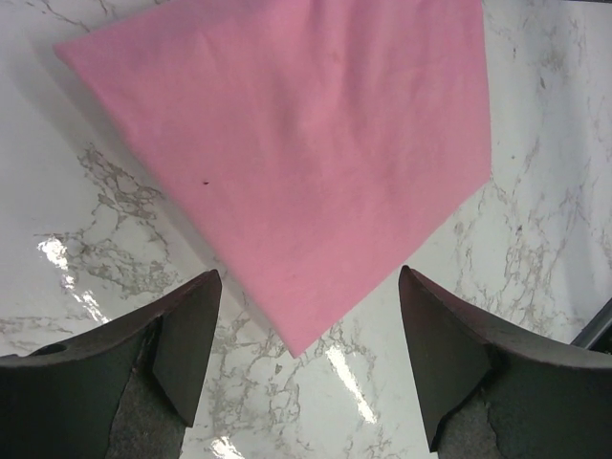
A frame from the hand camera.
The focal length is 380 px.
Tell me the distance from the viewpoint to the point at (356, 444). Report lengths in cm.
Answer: 34.8
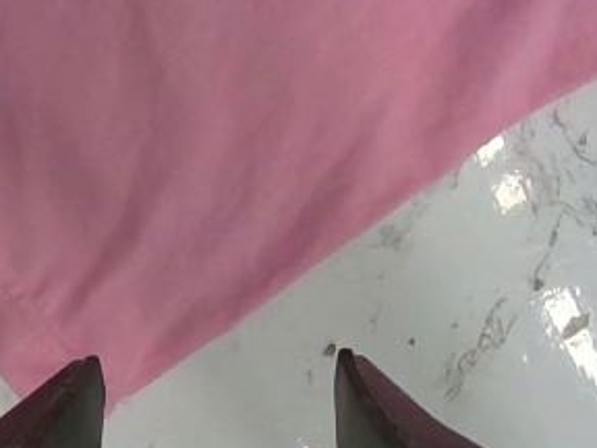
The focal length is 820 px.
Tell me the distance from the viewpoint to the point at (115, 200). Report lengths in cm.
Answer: 22.4
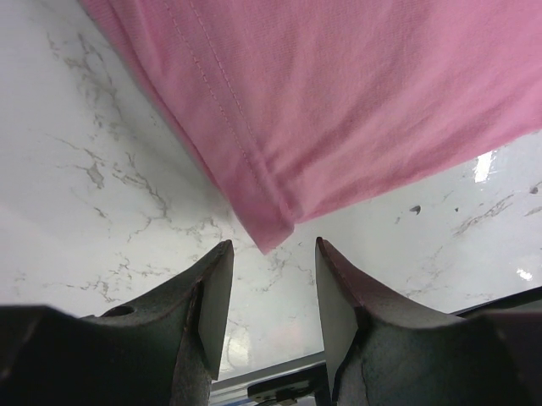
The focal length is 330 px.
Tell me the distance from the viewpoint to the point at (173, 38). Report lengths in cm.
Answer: 9.7
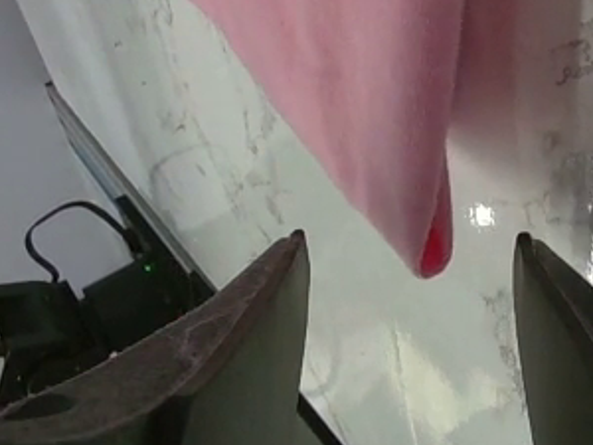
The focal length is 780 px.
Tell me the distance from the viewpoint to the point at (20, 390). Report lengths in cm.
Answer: 58.5
